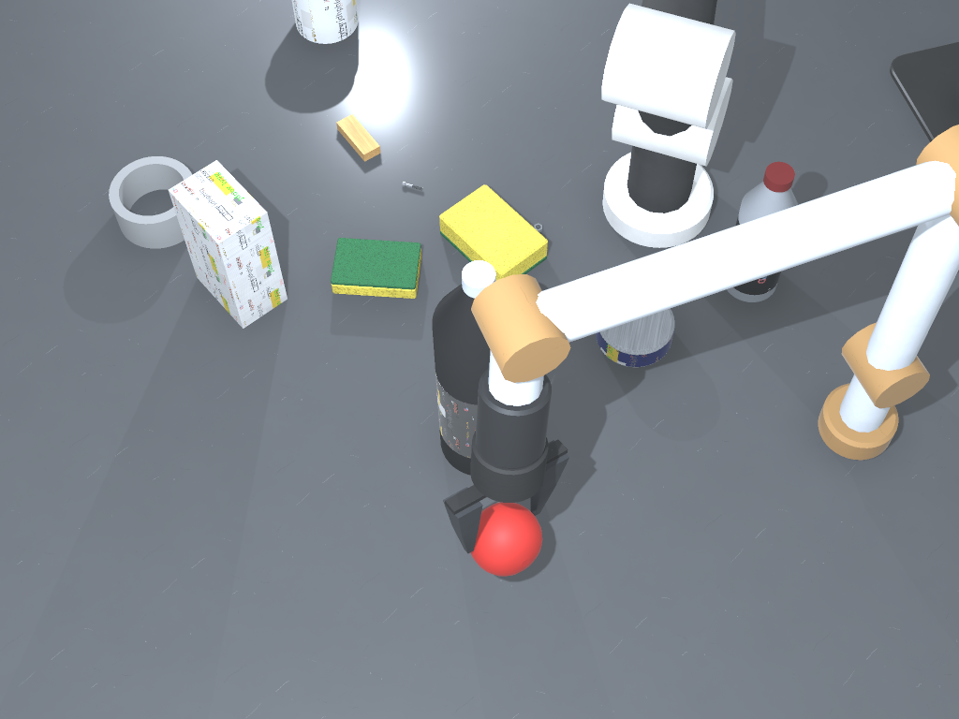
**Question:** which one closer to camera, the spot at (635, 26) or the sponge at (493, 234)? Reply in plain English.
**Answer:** It looks like the spot at (635, 26) is nearer.

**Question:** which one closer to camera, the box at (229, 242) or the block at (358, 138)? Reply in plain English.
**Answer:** It looks like the box is nearer.

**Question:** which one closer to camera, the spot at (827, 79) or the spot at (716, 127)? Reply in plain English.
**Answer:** It looks like the spot at (716, 127) is nearer.

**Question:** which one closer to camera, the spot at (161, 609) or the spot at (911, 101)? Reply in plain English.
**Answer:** It looks like the spot at (161, 609) is nearer.

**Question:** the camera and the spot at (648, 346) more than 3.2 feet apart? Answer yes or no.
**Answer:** yes

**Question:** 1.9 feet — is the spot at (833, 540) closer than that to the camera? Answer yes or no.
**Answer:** no

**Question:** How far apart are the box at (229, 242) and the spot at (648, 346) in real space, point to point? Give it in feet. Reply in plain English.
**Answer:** 1.5 feet

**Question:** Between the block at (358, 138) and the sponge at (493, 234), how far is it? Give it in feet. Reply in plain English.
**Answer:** Best guess: 0.8 feet.

